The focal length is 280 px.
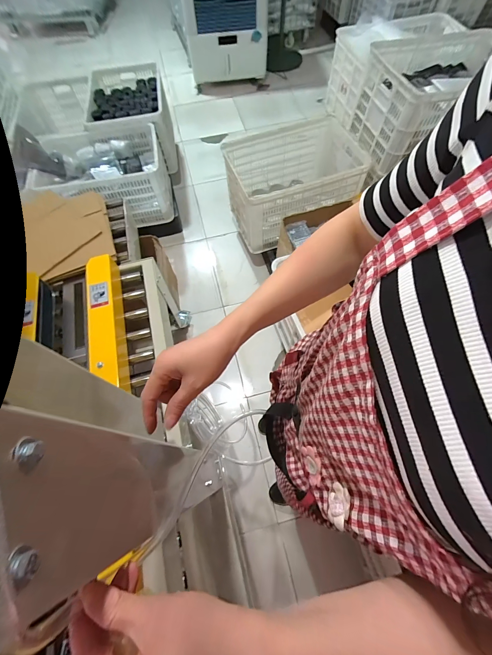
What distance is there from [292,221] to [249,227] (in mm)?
273

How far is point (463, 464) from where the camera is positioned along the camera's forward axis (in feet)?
0.433

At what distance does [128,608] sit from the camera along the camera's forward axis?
7.34 inches

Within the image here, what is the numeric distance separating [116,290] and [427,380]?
991mm

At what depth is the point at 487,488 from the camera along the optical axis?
125 millimetres

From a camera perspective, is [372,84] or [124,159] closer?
[372,84]

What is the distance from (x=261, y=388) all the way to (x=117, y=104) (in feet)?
5.968

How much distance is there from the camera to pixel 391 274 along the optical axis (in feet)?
0.587

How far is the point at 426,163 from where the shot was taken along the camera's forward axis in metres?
0.215

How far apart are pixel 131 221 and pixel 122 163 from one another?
303 mm

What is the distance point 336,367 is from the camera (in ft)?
0.730

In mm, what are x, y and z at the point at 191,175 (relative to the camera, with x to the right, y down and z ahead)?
(-382, -1065, 1994)

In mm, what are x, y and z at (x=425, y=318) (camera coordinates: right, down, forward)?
(97, -5, 153)

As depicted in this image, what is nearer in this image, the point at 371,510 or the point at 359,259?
the point at 371,510

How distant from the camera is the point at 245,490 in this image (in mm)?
1143

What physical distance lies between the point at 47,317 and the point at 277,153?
1387mm

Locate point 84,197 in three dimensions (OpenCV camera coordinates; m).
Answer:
(-0.602, -0.484, 1.061)

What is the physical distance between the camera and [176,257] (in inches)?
66.17

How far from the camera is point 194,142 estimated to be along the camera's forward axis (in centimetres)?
216.8

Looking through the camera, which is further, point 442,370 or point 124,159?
point 124,159

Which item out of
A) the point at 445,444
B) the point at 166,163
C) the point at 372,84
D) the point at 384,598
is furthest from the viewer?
the point at 166,163

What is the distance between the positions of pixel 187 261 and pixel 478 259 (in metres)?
1.636

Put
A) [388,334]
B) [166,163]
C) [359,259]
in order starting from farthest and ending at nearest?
[166,163] > [359,259] > [388,334]
